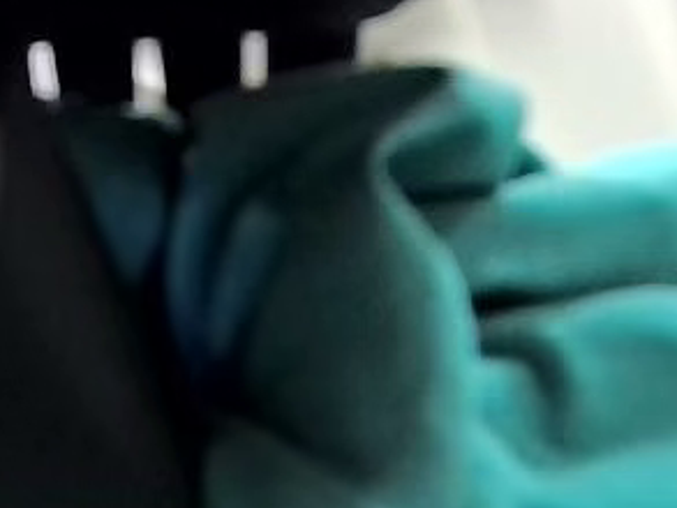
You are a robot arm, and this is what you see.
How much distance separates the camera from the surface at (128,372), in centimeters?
6.7 centimeters

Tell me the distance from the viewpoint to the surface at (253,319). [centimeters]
7.4 centimeters

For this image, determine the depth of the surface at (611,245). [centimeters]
10.1 centimeters

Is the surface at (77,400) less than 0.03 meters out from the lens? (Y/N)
N

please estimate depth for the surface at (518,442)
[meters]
0.088 meters

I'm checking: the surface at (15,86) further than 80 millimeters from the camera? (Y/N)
N

